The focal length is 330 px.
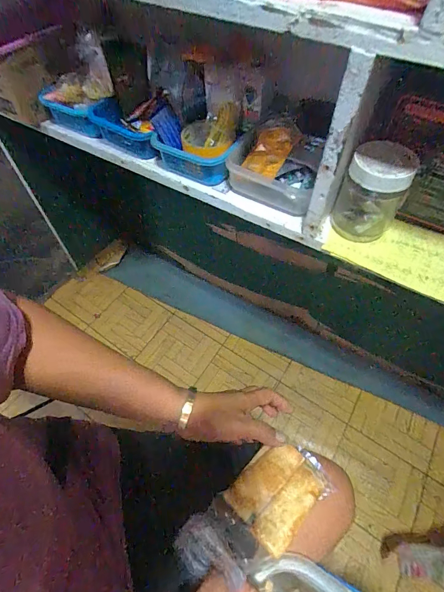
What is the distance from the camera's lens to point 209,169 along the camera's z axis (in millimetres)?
474

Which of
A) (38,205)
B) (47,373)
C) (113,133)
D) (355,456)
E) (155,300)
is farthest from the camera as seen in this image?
(155,300)

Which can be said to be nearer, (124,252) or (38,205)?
(38,205)

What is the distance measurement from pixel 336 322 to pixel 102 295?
82.8 cm

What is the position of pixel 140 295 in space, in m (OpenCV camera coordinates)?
(-0.299, -0.001, 1.195)

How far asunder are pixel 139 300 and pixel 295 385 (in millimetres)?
617

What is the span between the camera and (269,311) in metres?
1.10

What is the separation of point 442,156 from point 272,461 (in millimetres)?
396

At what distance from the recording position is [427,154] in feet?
1.22

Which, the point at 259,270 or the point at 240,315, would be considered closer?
the point at 259,270

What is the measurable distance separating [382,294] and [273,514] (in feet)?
2.62

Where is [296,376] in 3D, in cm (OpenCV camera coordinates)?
(22.4, 24.2, 98.2)

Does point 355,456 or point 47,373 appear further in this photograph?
point 355,456

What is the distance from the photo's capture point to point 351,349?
103.6 centimetres

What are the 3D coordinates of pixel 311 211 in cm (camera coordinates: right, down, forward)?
(11.2, -10.6, 40.8)

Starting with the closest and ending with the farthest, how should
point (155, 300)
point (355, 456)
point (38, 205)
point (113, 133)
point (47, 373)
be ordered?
point (47, 373), point (113, 133), point (355, 456), point (38, 205), point (155, 300)

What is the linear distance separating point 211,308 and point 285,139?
2.517 ft

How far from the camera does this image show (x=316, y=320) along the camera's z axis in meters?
1.06

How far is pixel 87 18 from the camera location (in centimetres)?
45.7

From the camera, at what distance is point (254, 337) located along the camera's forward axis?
116.5cm

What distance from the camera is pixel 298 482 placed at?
363mm

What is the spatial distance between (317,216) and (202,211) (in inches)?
20.63

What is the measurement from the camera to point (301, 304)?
1.06 m
